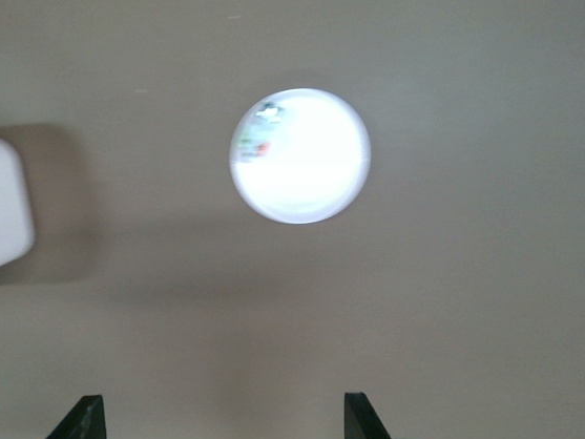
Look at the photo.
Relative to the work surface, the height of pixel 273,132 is 0.7in.
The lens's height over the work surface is 23.7in.
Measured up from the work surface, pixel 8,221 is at 2.8in.
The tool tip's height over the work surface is 18.1in.
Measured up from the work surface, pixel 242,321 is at 0.0in.
